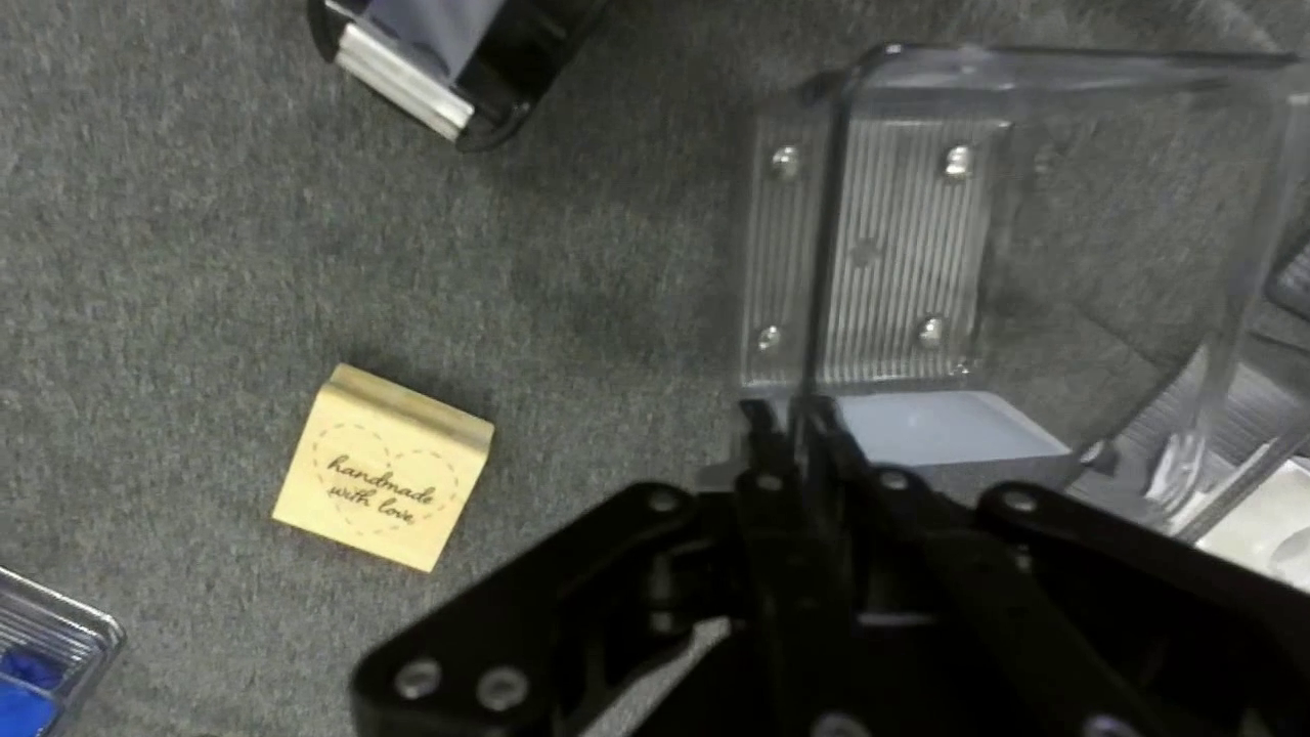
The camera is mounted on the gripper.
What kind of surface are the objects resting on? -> They are resting on a dark grey, fabric-like surface.
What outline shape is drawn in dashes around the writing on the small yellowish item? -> A dashed heart
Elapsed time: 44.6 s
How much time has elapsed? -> The elapsed time is 44.6 seconds.
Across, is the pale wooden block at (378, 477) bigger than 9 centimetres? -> no
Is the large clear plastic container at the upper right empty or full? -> The clear plastic container looks empty.
